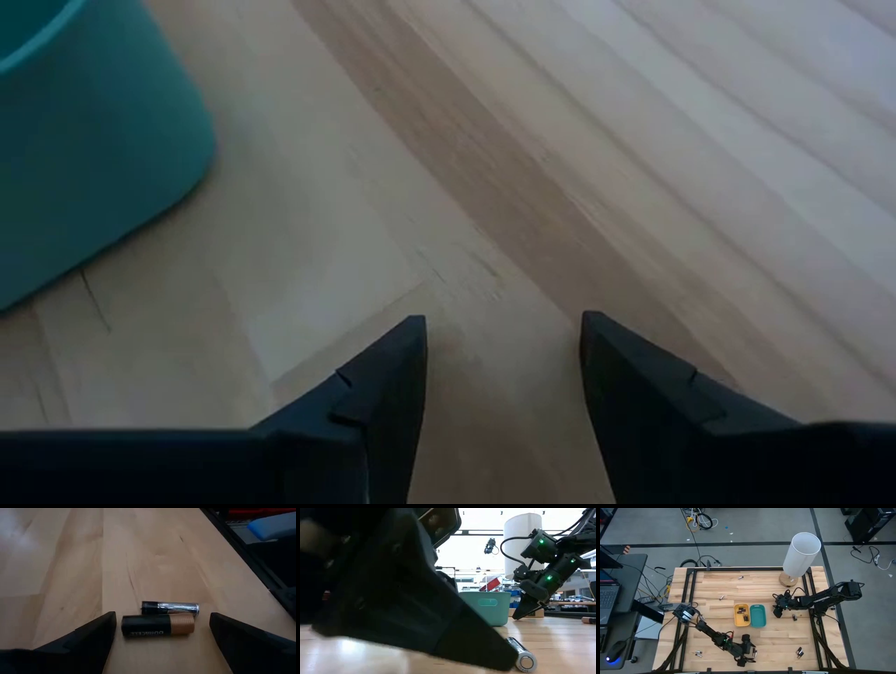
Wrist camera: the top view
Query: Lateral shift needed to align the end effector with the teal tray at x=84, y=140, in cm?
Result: left 9 cm
